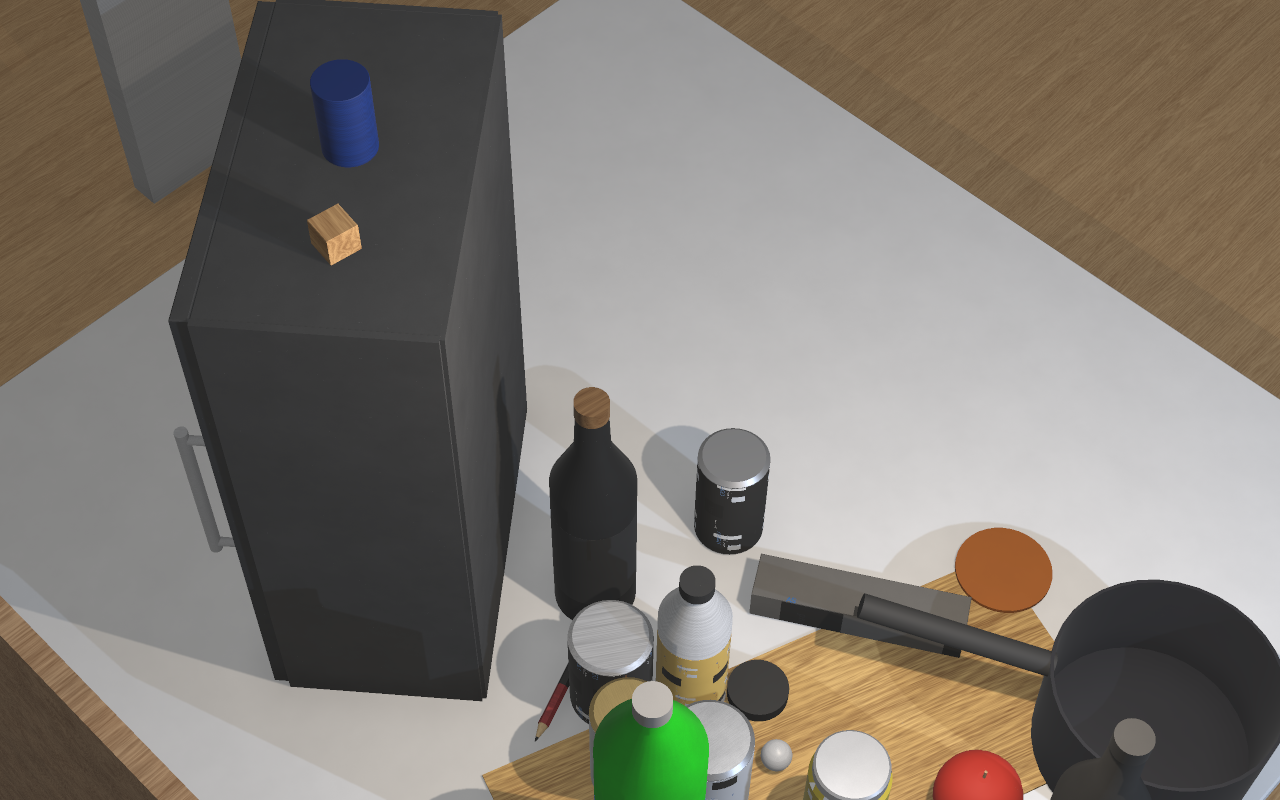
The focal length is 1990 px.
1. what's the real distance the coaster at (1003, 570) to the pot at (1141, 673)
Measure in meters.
0.16
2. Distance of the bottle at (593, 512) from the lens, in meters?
1.68
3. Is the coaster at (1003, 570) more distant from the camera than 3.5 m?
no
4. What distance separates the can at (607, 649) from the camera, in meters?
1.69
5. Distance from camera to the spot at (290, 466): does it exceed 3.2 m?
no
